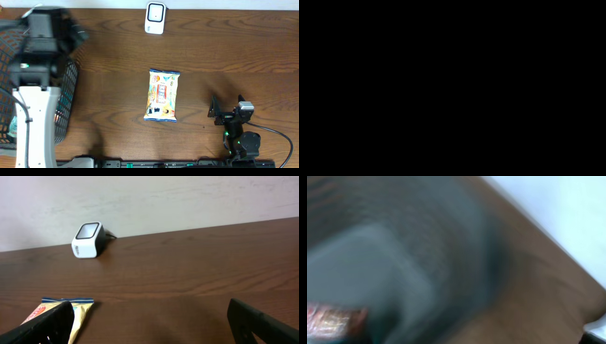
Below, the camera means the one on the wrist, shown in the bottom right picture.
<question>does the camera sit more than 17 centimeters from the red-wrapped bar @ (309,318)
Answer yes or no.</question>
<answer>Yes</answer>
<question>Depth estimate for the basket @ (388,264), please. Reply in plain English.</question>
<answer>44.6 centimeters.</answer>
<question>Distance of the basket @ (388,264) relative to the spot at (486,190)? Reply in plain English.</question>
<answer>Around 32.6 centimeters.</answer>
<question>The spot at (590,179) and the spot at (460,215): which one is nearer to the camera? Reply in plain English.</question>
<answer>That would be the spot at (590,179).</answer>
